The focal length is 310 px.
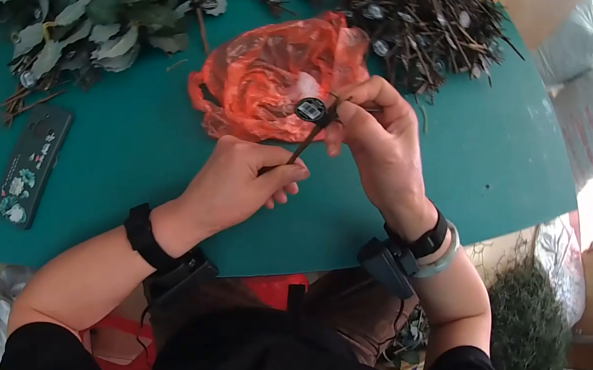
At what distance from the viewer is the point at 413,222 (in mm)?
262

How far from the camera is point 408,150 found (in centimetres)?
23.8

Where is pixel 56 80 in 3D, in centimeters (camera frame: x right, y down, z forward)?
(-32.1, -14.2, 30.2)

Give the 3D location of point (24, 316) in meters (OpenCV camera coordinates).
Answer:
(-0.249, 0.138, 0.185)

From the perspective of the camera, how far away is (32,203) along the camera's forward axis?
26.0cm

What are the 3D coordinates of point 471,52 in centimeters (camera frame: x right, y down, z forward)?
(30.1, -20.3, 40.8)

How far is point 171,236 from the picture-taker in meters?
0.245

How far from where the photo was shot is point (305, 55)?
0.369 metres

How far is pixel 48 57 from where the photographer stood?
10.05 inches

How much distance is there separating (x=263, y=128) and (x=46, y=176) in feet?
0.884

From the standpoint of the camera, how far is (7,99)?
0.278m

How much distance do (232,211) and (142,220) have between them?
0.276 ft

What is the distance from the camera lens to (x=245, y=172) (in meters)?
0.254

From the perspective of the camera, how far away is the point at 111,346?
2.749 ft

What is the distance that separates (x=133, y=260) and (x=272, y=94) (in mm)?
243

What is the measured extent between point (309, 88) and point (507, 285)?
1.390 m

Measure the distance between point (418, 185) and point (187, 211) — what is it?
0.662ft

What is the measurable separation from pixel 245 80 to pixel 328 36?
0.127 m
